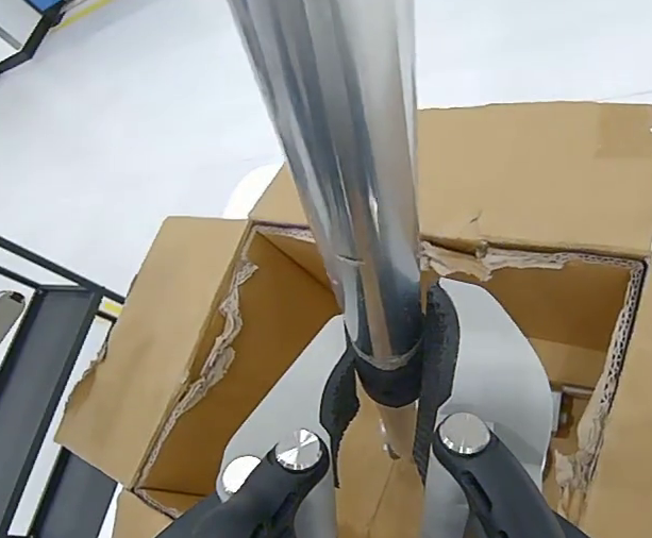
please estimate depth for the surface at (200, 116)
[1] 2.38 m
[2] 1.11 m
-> [1] 2.38 m
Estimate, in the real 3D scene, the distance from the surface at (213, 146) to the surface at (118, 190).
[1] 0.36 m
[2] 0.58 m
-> [2] 0.58 m
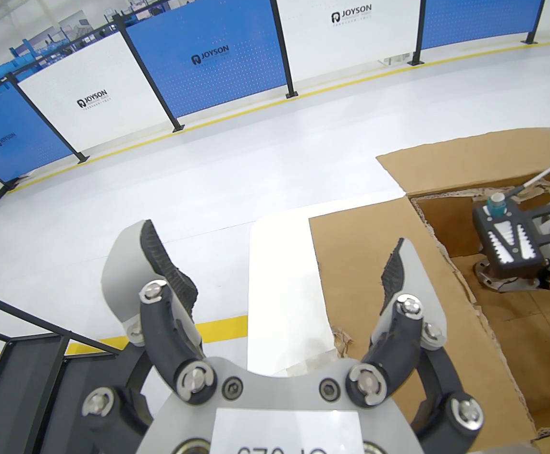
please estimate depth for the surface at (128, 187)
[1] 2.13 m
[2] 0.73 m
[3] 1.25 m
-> [1] 2.13 m
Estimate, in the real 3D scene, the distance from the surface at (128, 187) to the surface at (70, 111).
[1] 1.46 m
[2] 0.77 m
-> [1] 1.46 m
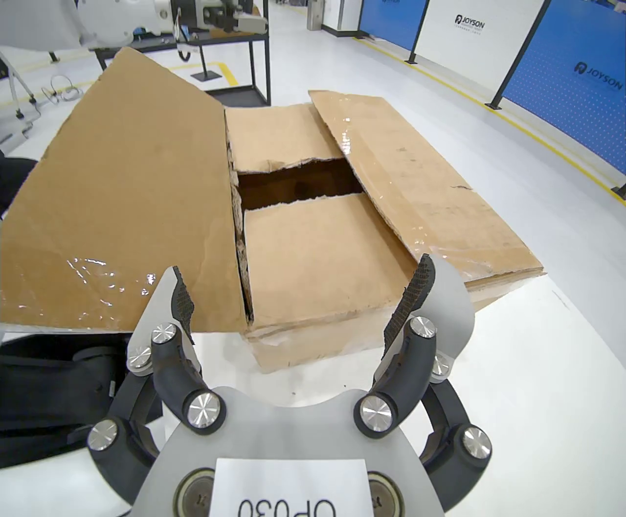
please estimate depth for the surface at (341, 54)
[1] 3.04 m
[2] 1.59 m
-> [1] 3.04 m
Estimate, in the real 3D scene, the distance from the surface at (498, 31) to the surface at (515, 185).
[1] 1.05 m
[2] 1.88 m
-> [2] 1.88 m
